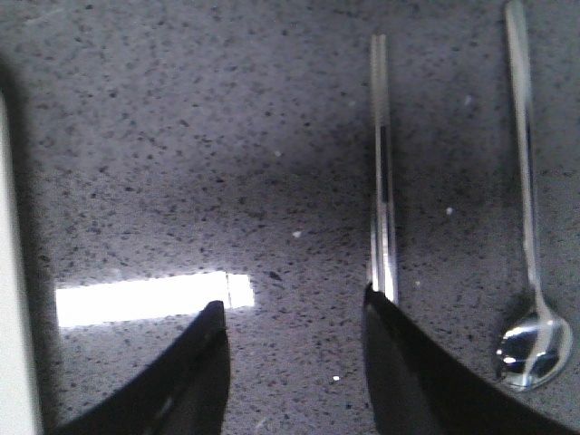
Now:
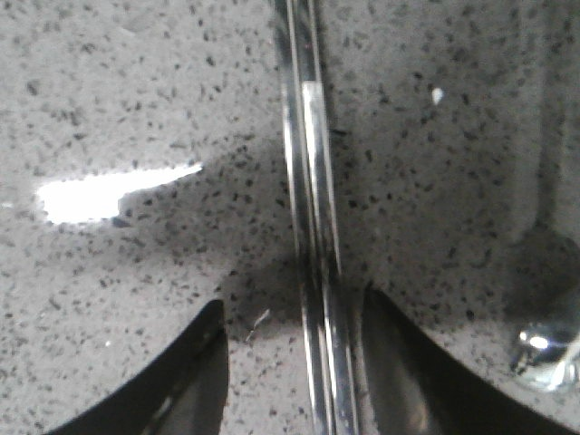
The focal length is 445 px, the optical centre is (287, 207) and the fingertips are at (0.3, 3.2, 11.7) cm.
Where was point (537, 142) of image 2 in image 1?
[501, 237]
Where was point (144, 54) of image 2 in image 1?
[302, 186]
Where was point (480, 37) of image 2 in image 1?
[470, 183]
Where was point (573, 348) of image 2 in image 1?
[530, 360]
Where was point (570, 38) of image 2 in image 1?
[515, 185]
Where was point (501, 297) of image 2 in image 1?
[488, 327]
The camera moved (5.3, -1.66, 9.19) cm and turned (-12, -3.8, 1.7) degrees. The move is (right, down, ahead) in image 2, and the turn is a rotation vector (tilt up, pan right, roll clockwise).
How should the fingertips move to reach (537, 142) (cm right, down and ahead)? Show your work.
Same point in image 1: (501, 237)
Lens distortion: small
Corrected for the turn = (501, 237) rotated by (12, 3.8, -1.7) degrees = (540, 136)
Disparity in y = 136 - 142 = -6 px, too small to triangulate
Estimated depth ≈ 11.3 cm
Right of the camera = (x - centre x) × depth / focal length = (537 - 287) × 11.3 / 445 = 6.3 cm
Down from the camera = (y - centre y) × depth / focal length = (142 - 207) × 11.3 / 445 = -1.7 cm
From the fingertips = (right, down, depth) - fingertips = (6.3, -1.7, 11.3) - (0.3, 3.2, 11.7) = (6.0, -4.9, -0.4) cm
Between the fingers? no
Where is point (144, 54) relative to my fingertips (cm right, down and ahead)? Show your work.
Same point in image 1: (302, 186)
Lens distortion: small
Corrected for the turn = (302, 186) rotated by (12, 3.8, -1.7) degrees = (331, 89)
Disparity in x = 331 - 144 = 187 px
Pixels from centre = 331 - 287 = 44 px
Depth = (focal length × move right - pixels from centre × move ahead) / disparity = (445 × 5.3 - 44 × 9.19) / 187 = (2358.5 - 404.36) / 187 = 1954.14 / 187 = 10.4 cm
Right of the camera = (x - centre x) × depth / focal length = (144 - 287) × 10.4 / 445 = -3.3 cm
Down from the camera = (y - centre y) × depth / focal length = (54 - 207) × 10.4 / 445 = -3.6 cm
From the fingertips = (right, down, depth) - fingertips = (-3.3, -3.6, 10.4) - (0.3, 3.2, 11.7) = (-3.6, -6.8, -1.3) cm
Between the fingers? no
